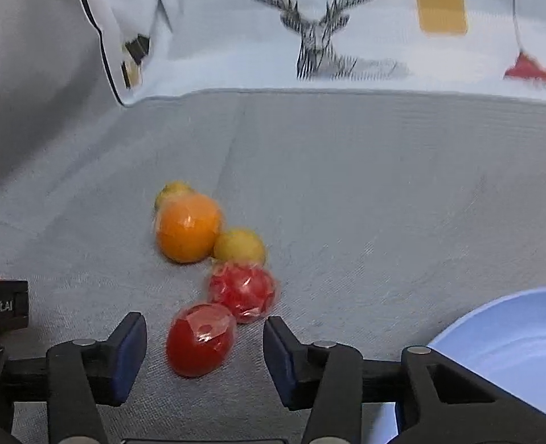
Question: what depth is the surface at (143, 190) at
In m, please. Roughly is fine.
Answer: 0.30

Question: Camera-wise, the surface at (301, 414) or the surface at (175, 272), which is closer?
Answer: surface at (301, 414)

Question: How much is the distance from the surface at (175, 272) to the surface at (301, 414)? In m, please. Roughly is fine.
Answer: 0.11

